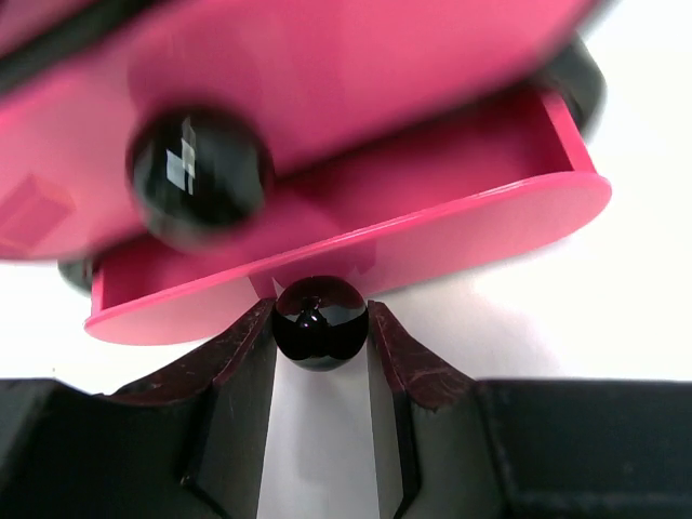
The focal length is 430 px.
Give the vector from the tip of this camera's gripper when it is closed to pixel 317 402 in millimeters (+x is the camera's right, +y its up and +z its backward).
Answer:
(-2, -36, -12)

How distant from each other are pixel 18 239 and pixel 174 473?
0.10m

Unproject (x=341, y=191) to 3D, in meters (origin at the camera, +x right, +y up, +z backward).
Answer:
(0.001, 0.028, -0.164)

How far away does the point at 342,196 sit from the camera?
0.16 metres

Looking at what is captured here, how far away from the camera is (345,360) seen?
133 mm

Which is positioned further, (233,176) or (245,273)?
(245,273)

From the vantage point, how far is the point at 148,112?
0.09 metres

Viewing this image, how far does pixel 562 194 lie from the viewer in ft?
0.37

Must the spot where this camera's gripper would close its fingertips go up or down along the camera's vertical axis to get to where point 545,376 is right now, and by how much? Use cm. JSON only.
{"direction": "down", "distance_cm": 2.0}

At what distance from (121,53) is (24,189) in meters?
0.05

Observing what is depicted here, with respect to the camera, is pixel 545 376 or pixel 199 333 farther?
pixel 199 333

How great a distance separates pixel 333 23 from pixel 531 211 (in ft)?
0.24

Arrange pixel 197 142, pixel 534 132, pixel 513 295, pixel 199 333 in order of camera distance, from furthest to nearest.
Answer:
pixel 199 333 > pixel 513 295 > pixel 534 132 > pixel 197 142

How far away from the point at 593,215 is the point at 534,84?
42 millimetres

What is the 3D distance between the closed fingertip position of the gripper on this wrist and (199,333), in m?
0.06

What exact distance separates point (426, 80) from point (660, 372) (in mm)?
111

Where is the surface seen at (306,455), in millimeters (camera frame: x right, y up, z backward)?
(-12, -71, -157)

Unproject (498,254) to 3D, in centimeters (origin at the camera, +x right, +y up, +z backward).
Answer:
(5.3, 0.3, -14.0)

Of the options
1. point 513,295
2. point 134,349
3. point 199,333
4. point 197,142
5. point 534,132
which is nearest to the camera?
point 197,142

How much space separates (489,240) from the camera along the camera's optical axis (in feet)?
0.43

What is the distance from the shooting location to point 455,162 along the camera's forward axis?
148 millimetres

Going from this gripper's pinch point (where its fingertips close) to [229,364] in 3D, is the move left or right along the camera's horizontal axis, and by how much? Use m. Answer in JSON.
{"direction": "left", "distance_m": 0.017}

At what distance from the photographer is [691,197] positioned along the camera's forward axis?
0.14 meters

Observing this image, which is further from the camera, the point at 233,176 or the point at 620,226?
the point at 620,226

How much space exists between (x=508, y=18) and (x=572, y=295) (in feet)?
0.31

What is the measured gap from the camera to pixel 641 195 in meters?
0.14

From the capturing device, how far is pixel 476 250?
0.14 m
